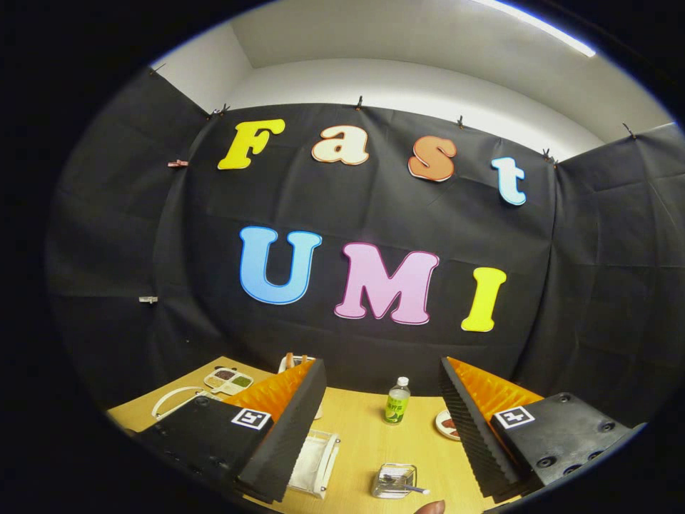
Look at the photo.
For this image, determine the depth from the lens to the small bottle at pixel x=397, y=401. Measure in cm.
49.1 cm
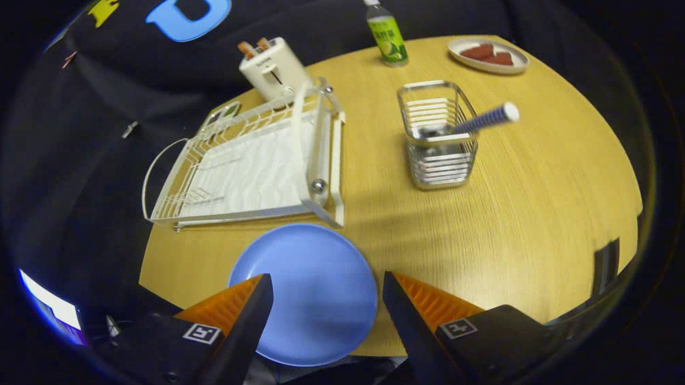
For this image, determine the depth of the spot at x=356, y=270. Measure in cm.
22.4 cm
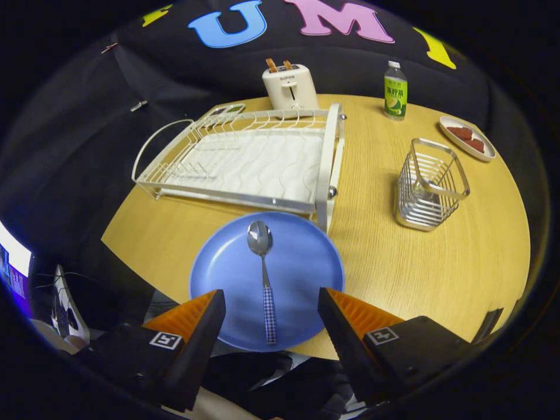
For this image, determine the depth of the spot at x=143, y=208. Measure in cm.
37.3 cm
